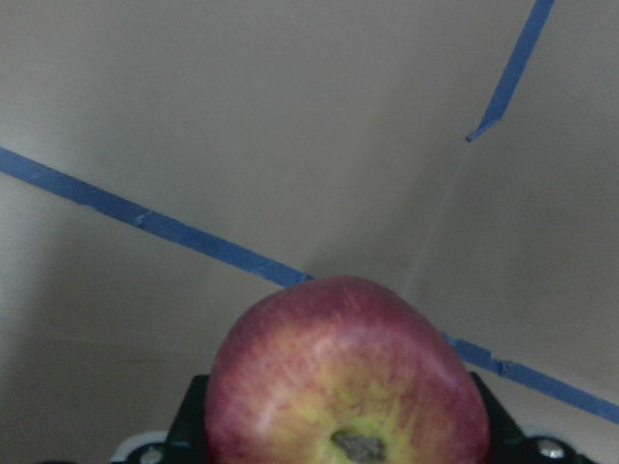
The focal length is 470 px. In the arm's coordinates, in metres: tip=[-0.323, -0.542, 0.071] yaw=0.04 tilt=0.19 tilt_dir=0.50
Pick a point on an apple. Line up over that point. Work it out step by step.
Apple: at (330, 372)
Spot straight below the gripper: (332, 390)
Gap right in the picture ≈ -0.009 m
Gap up in the picture ≈ 0.019 m
Picture right, in the arm's axes = (cos(yaw), sin(yaw)) = (cos(0.04), sin(0.04)) = (0.999, 0.040)
Picture up, in the arm's axes = (-sin(yaw), cos(yaw)) = (-0.040, 0.999)
Move = gap right · picture right + gap up · picture up = -0.009 · (0.999, 0.040) + 0.019 · (-0.040, 0.999) = (-0.010, 0.019) m
Target = tip + move = (-0.323, -0.542) + (-0.010, 0.019) = (-0.333, -0.523) m
Distance to move = √((-0.010)² + 0.019²) = 0.021 m
Lined up already (within 0.02 m)? 0.021 ≥ 0.02, so no
